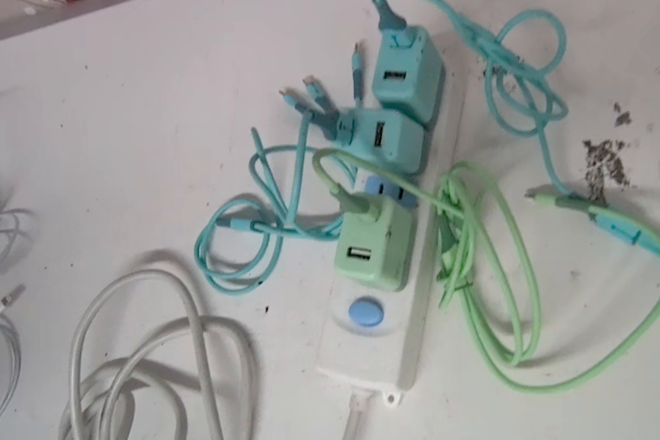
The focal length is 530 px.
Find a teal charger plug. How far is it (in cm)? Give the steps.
Location: (408, 63)
Endpoints: (401, 112), (418, 27)
Span in pixels = √((418 - 401)² + (112 - 27)²) = 87 px
True span ≈ 4.3 cm
Distance from the camera = focal length × true span / span in pixels = 530 × 4.3 / 87 = 26.2 cm
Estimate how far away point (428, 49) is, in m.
0.286
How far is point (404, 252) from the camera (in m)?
0.281
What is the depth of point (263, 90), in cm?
39.7
